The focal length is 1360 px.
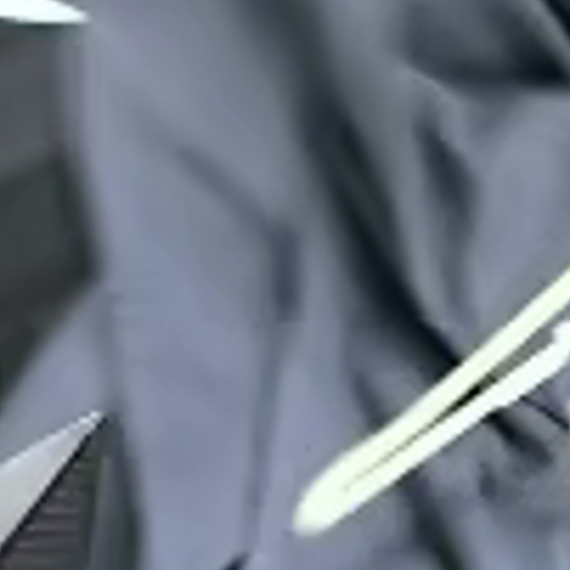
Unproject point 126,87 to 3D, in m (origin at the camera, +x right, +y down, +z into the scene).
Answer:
(-0.042, -0.053, 0.361)

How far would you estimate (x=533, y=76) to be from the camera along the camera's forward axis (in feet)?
1.240

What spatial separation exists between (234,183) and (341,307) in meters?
0.044

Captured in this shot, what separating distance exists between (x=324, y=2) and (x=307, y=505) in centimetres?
13.7

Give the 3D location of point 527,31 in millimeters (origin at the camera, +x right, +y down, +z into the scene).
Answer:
(68, -71, 378)

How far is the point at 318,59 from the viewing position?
1.221 feet

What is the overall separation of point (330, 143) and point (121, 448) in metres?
0.100

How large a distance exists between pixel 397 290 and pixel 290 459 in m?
0.053

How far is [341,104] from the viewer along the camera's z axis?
37.1cm

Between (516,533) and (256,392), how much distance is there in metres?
0.077

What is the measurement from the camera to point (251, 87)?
1.209 feet

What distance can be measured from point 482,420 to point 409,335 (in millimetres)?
29

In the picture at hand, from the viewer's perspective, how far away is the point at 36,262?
354 millimetres

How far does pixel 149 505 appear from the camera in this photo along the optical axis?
33.8 cm

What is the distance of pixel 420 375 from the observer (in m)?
0.357

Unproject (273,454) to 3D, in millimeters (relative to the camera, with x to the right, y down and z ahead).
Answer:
(-3, 44, 352)

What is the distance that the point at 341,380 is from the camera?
1.175 ft

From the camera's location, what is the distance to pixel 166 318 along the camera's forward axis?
1.173ft
